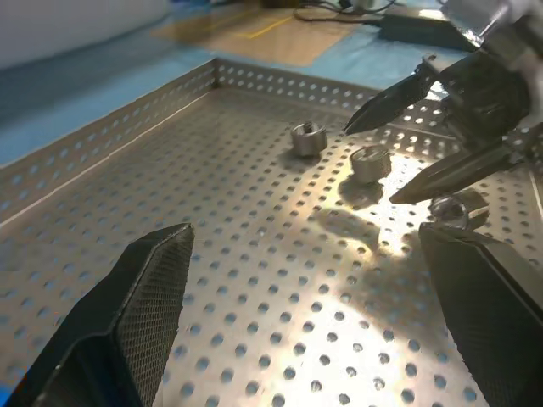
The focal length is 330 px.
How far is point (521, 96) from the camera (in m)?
0.199
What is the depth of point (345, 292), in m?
0.202
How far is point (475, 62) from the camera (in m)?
0.215
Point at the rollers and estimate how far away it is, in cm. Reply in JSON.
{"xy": [370, 161], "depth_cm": 28.7}
